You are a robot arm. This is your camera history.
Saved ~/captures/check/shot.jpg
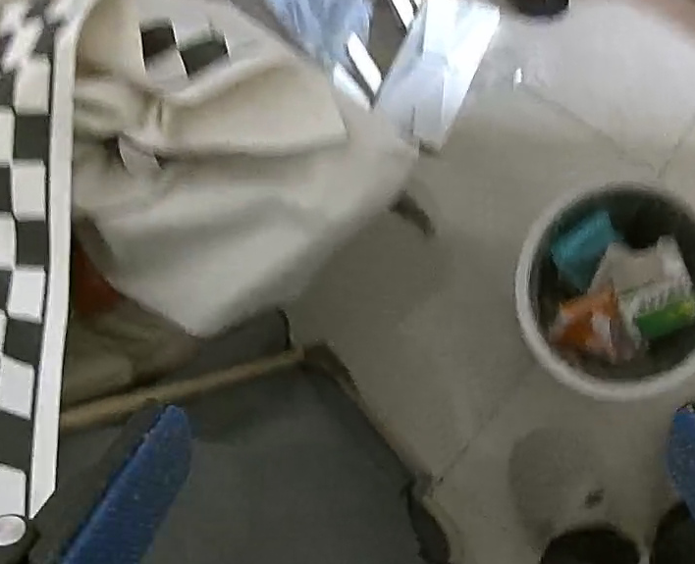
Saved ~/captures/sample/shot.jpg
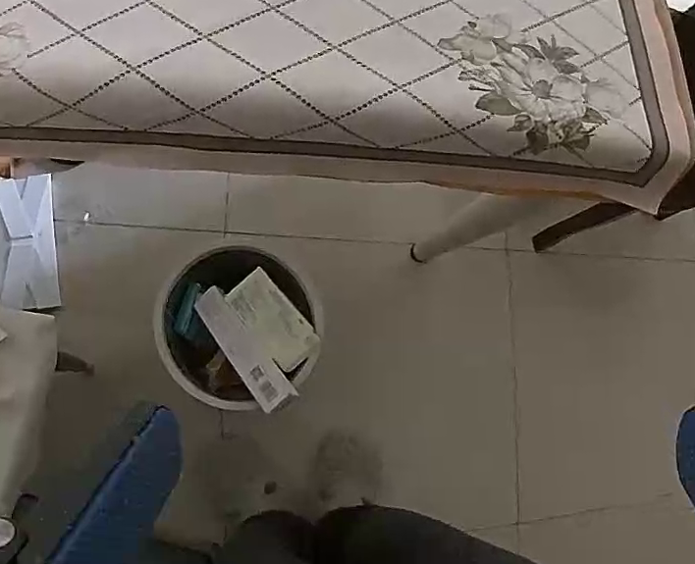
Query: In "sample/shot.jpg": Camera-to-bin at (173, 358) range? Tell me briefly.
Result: Approximately 0.827 m.
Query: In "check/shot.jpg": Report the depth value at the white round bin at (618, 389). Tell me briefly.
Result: Looks like 0.590 m.
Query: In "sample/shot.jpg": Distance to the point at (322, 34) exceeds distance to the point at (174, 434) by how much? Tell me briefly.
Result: 0.334 m more distance.
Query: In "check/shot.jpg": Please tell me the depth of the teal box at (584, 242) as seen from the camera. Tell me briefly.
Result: Estimated at 0.674 m.
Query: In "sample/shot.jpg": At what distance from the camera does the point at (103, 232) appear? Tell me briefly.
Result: 1.079 m from the camera.
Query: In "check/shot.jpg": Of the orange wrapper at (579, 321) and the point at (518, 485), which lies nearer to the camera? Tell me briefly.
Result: Closer: the orange wrapper at (579, 321)
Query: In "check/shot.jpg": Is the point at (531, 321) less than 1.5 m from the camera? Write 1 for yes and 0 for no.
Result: 1
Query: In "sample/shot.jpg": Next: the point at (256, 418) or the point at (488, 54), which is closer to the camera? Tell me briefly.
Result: The point at (488, 54) is closer.
